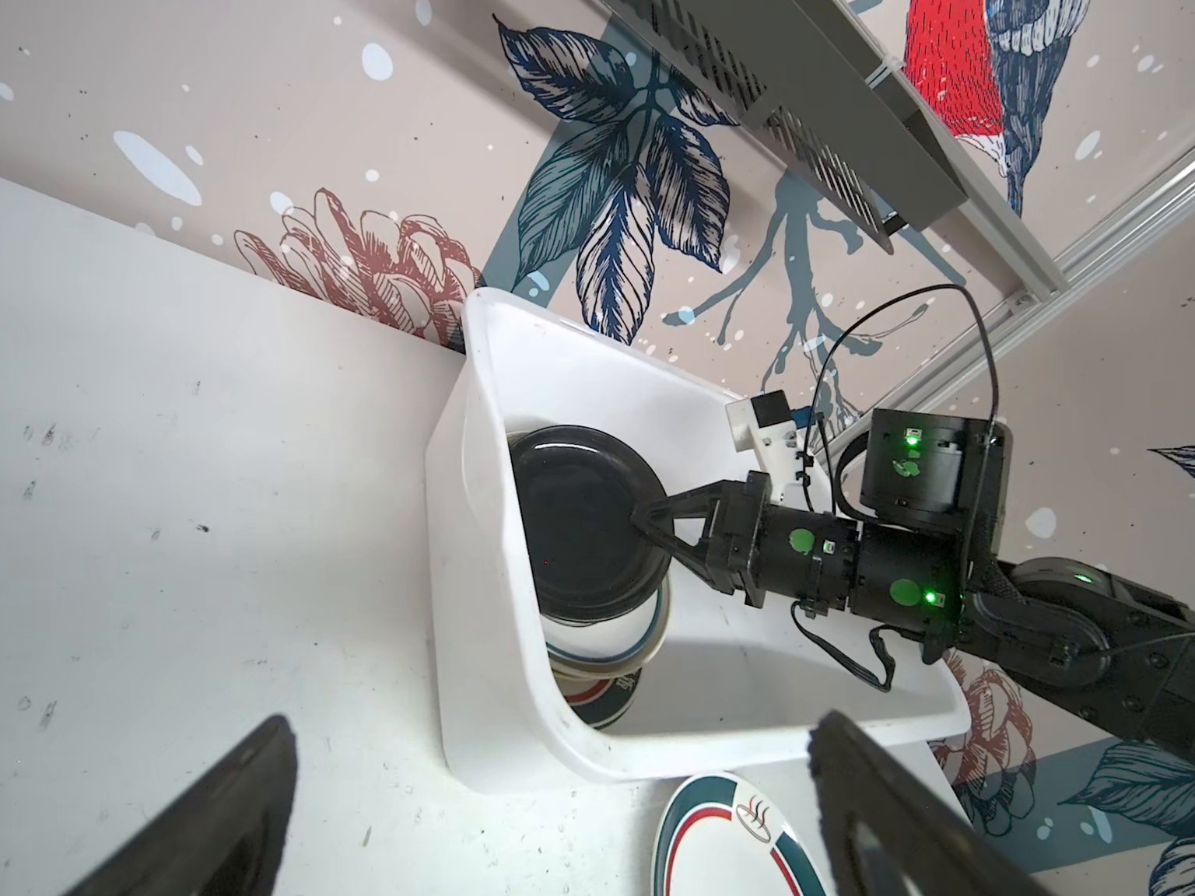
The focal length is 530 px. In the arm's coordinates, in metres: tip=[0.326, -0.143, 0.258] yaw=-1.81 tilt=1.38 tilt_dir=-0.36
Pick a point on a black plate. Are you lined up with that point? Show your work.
Black plate: pixel (583, 477)
Going straight down, the gripper lands: below the picture
Error right in the picture: about 0.139 m
Error up in the picture: about 0.284 m
Picture right, in the arm's axes = (cos(yaw), sin(yaw)) = (cos(-1.81), sin(-1.81)) = (-0.237, -0.972)
Picture up, in the arm's axes = (-sin(yaw), cos(yaw)) = (0.972, -0.237)
Move = error right * picture right + error up * picture up = 0.139 * (-0.237, -0.972) + 0.284 * (0.972, -0.237) = (0.243, -0.202) m
Goal = tip + move = (0.326, -0.143) + (0.243, -0.202) = (0.569, -0.345) m
Length of the move = sqrt(0.243^2 + (-0.202)^2) = 0.316 m
Lined up (within 0.02 m)? 0.316 >= 0.02, so no
